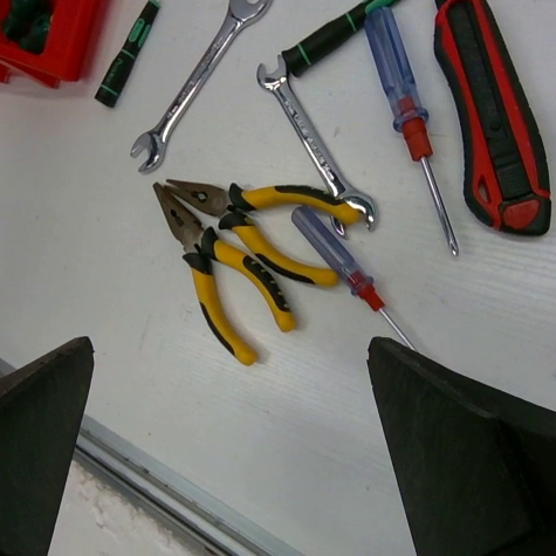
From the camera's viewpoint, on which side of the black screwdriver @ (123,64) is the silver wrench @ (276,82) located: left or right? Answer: right
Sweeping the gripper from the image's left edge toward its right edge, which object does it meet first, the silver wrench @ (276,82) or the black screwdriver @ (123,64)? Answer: the black screwdriver
